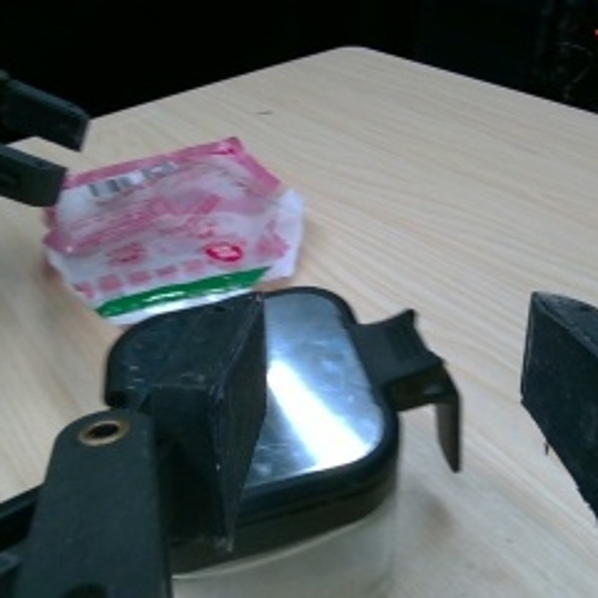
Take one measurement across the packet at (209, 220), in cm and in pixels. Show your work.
Actual size ≈ 15.2 cm
Edge pixels: (51, 262), (299, 197)
Size in pixels = sqrt((299 - 51)^2 + (262 - 197)^2) = 256 px
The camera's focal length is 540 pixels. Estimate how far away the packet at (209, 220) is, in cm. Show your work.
Depth = focal length * actual size / size in pixels = 540 * 15.2 / 256 = 32.1 cm
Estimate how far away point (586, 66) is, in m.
1.838
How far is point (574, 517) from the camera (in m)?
0.206
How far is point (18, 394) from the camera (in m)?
0.256
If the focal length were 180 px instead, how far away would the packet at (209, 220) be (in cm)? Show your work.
Depth = focal length * actual size / size in pixels = 180 * 15.2 / 256 = 10.7 cm
